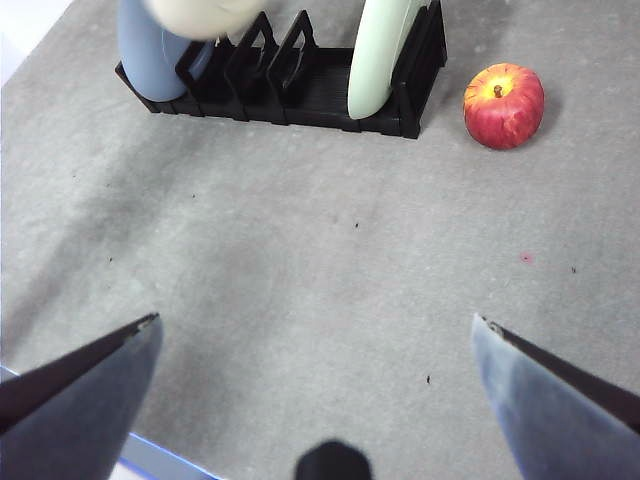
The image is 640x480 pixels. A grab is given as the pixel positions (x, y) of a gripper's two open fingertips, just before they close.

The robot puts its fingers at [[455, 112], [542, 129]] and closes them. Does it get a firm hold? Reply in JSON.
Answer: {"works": true}

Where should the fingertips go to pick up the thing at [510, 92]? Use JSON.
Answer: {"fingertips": [[452, 115], [555, 107]]}

